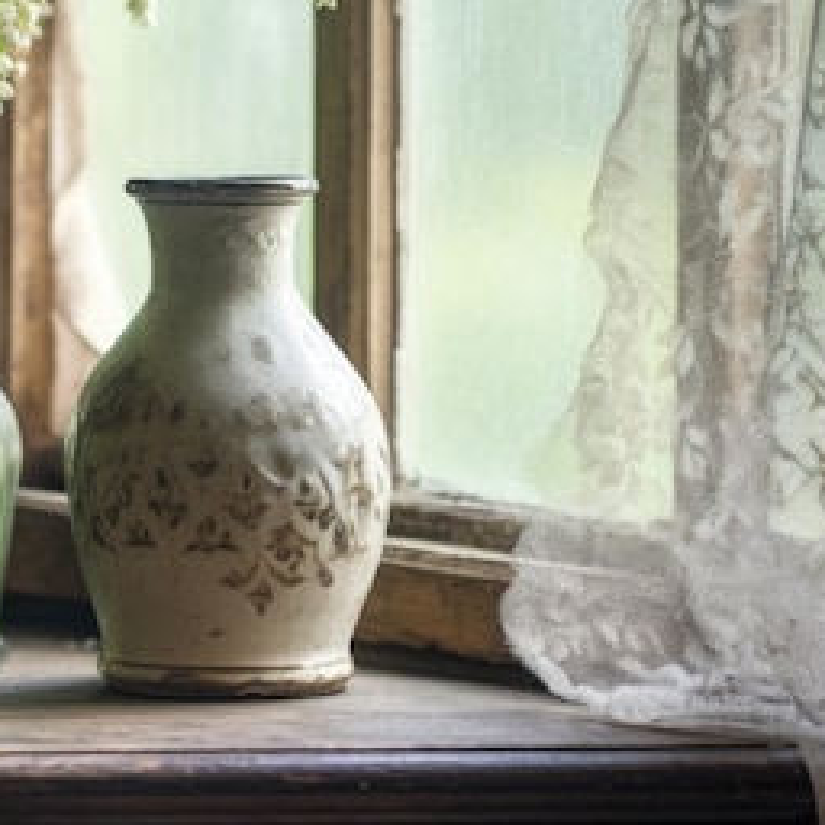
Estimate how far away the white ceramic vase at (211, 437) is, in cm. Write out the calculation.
Edges: (230, 176), (230, 695)
Physical size ~ 31.2 cm
Size in the image = 695 - 176 = 519 px
Focal length ~ 2900 px
Distance = focal length * physical size / size in the image = 2900 * 31.2 / 519 = 174.3 cm
